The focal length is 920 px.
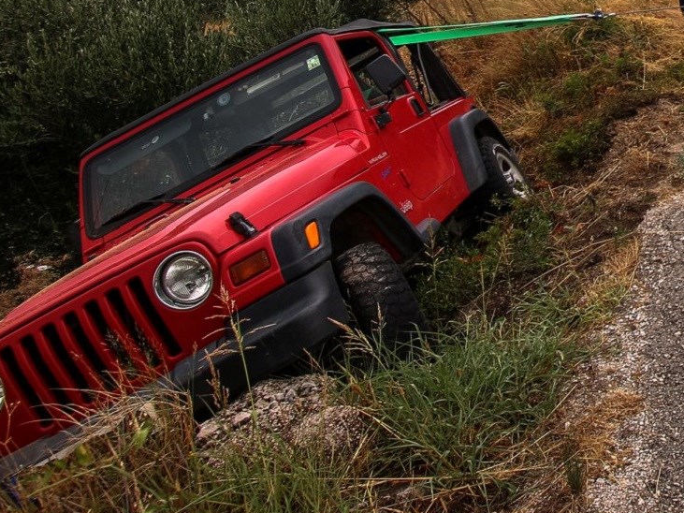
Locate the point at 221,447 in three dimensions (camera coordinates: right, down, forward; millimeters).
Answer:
(-414, 659, 3228)

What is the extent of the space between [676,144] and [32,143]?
5.72 metres

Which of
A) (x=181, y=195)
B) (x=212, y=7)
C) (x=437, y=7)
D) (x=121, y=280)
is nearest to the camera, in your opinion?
(x=121, y=280)

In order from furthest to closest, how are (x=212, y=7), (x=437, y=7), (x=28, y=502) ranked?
(x=437, y=7) > (x=212, y=7) > (x=28, y=502)

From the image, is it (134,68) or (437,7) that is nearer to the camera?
(134,68)

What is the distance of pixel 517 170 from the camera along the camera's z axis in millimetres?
6793

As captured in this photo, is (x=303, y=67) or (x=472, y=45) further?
(x=472, y=45)

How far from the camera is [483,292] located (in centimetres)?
463

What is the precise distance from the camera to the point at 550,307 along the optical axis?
14.5 feet

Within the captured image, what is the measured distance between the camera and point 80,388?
3763 millimetres

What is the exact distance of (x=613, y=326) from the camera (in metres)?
4.21

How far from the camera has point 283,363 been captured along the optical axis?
3.66 meters

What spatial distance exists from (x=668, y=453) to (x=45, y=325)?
2.40 meters

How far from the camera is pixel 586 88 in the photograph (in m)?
8.68

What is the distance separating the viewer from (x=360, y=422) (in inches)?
136

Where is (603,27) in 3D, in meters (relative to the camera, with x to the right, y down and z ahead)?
(2.80, -2.45, 9.64)

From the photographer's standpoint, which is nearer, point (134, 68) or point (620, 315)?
point (620, 315)

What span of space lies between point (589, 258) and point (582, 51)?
5.13 metres

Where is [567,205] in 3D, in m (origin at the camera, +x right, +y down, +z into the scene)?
(1.55, -0.35, 6.26)

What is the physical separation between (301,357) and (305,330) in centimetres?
13

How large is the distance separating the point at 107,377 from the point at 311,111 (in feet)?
6.82

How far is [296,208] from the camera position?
4.15 meters

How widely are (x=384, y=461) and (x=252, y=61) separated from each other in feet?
9.12
